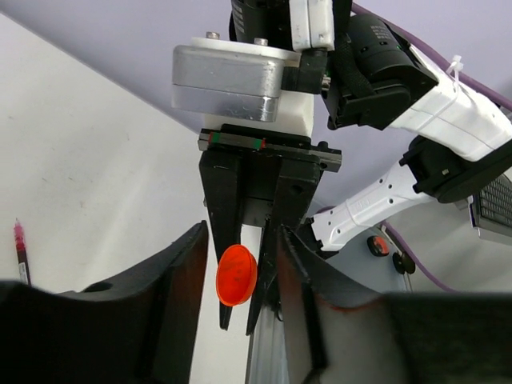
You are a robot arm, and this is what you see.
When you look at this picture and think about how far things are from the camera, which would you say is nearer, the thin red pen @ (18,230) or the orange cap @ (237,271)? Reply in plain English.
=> Comparing the thin red pen @ (18,230) with the orange cap @ (237,271), the nearer to the camera is the orange cap.
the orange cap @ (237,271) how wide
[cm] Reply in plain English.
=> The true width of the orange cap @ (237,271) is 1.8cm.
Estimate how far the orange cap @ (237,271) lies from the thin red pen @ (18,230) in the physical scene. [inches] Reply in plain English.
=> The Euclidean distance from the thin red pen @ (18,230) to the orange cap @ (237,271) measures 16.2in.
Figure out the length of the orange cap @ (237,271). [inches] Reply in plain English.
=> The span of the orange cap @ (237,271) along its longest direction is 1.0in.
